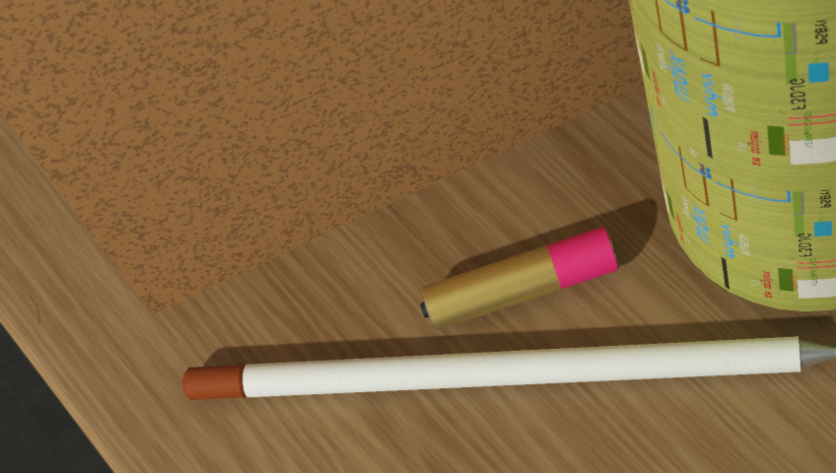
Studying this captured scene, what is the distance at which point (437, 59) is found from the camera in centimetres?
38.5

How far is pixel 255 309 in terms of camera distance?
16.36 inches

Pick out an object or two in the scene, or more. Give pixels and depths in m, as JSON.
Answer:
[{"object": "pen", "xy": [506, 368], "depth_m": 0.386}]

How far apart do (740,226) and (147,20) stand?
12.5 cm

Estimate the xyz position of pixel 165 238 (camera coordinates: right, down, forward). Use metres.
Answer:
(-0.057, 0.001, 0.399)

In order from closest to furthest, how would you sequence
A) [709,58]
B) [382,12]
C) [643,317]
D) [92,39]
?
1. [709,58]
2. [92,39]
3. [382,12]
4. [643,317]

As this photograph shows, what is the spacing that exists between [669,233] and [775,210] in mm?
60

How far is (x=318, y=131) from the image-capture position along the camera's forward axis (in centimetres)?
38.9

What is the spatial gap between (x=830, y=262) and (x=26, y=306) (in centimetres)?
19.4

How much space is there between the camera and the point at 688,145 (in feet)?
1.119

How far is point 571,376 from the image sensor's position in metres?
0.384

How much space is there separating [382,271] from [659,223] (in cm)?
6.6

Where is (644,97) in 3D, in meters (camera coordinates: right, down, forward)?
(0.054, -0.033, 0.422)

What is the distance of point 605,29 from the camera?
1.311ft

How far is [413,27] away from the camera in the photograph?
37.3 centimetres

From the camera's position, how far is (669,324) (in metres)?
0.391

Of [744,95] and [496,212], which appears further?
[496,212]

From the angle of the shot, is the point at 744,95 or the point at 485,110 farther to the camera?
the point at 485,110
